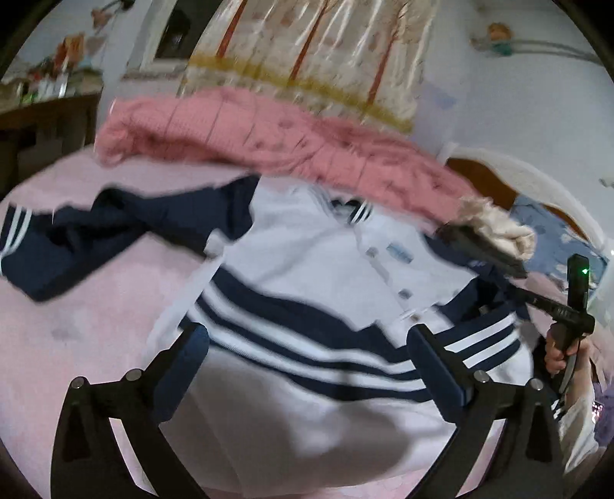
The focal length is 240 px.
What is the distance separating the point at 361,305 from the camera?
0.891ft

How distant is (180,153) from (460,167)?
1648 mm

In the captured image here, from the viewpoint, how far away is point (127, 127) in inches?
15.40

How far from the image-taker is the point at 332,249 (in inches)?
14.59

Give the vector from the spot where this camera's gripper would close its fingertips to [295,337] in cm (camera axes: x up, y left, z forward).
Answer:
(-3.1, 0.9, 5.4)

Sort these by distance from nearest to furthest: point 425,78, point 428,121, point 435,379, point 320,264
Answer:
1. point 435,379
2. point 320,264
3. point 425,78
4. point 428,121

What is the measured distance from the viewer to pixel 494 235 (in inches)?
19.52

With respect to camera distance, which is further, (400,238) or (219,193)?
(400,238)

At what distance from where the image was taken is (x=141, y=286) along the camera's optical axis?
7.61 inches

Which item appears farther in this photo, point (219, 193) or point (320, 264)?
point (219, 193)

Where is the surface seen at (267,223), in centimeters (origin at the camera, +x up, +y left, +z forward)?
(5.1, 6.1, 36.7)

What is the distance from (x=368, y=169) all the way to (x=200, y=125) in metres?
0.538

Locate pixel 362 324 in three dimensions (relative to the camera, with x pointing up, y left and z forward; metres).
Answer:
(-0.073, -0.061, 0.243)

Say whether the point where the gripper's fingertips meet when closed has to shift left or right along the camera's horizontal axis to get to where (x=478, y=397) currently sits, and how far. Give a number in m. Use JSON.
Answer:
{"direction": "right", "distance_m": 0.055}

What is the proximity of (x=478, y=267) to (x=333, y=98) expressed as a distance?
3.500 feet

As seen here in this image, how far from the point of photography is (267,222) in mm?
369

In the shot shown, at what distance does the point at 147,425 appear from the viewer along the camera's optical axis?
42 millimetres

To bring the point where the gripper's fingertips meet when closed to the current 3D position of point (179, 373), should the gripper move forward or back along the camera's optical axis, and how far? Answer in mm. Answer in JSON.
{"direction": "back", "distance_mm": 59}

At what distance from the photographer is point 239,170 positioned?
0.612m

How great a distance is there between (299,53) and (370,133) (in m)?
0.646

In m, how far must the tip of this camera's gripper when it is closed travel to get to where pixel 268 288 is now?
0.119

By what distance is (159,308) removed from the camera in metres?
0.183

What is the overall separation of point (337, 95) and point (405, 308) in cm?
116.6

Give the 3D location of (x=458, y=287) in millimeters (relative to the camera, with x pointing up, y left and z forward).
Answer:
(-63, -304, 398)

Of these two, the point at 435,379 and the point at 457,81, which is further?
the point at 457,81

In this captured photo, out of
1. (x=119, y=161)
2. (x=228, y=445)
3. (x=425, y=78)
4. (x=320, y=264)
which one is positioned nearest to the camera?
(x=228, y=445)

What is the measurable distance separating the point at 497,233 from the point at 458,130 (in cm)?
138.8
